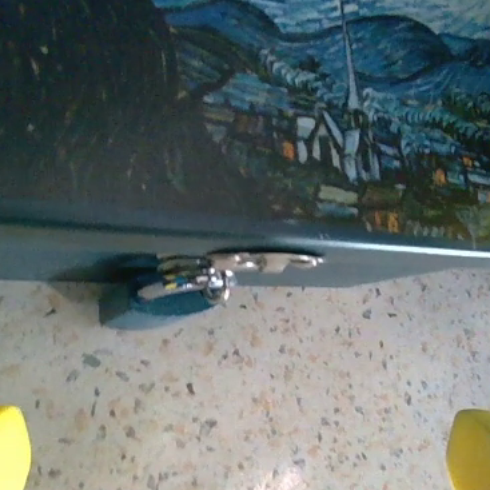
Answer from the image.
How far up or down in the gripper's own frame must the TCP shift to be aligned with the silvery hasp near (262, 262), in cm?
3.0 cm up
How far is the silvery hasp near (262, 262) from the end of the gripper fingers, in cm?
Approximately 3.2 cm
